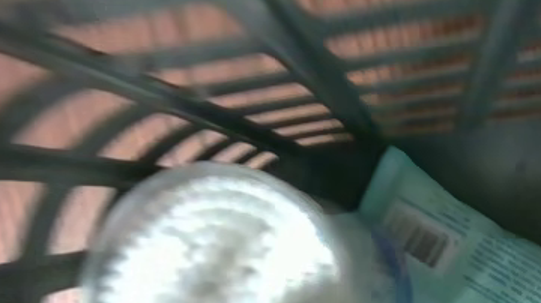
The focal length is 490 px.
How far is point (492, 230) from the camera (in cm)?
17.7
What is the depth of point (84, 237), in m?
0.132
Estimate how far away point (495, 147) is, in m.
0.192
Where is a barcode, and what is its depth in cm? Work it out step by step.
Position in the image: (418, 234)
Edge pixels: (386, 218), (443, 251)
Apparent span = √((443 - 386)² + (251 - 218)²) = 66 px
Actual span ≈ 2.5 cm
Depth = focal length × actual span / apparent span = 490 × 2.5 / 66 = 18.6 cm
